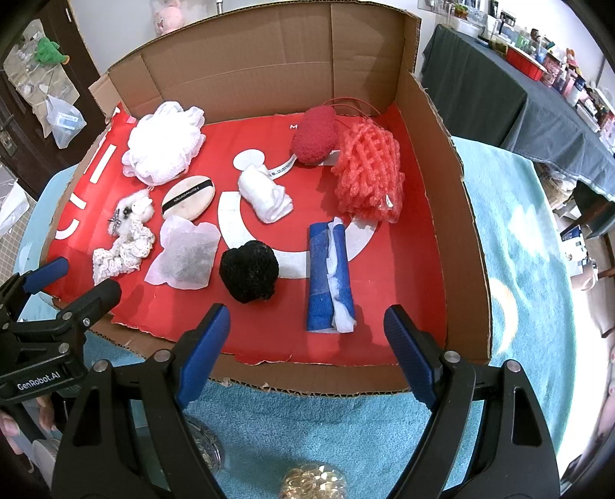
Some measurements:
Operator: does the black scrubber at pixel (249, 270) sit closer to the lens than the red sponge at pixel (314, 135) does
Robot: yes
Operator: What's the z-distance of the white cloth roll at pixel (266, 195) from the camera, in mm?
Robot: 174 mm
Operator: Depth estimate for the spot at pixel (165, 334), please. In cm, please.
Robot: 14.2 cm
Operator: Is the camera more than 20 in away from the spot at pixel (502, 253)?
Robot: no
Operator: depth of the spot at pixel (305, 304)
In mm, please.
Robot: 156 mm
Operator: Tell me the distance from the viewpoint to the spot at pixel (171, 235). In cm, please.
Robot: 16.6 cm
